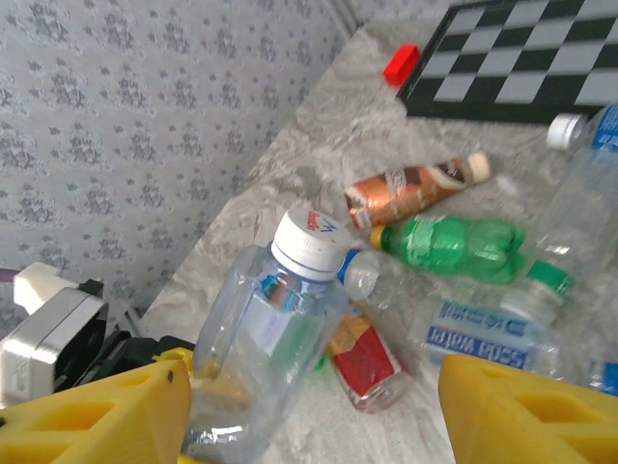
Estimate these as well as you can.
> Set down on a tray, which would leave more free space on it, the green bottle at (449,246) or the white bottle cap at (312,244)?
the white bottle cap
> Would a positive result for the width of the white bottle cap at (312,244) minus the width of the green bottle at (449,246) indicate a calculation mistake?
yes
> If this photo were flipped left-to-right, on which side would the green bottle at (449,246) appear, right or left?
left
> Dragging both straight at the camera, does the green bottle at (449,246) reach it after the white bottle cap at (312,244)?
yes
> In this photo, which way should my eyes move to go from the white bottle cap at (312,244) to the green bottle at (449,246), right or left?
right
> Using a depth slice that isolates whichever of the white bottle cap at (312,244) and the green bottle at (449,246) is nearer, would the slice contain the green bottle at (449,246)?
no
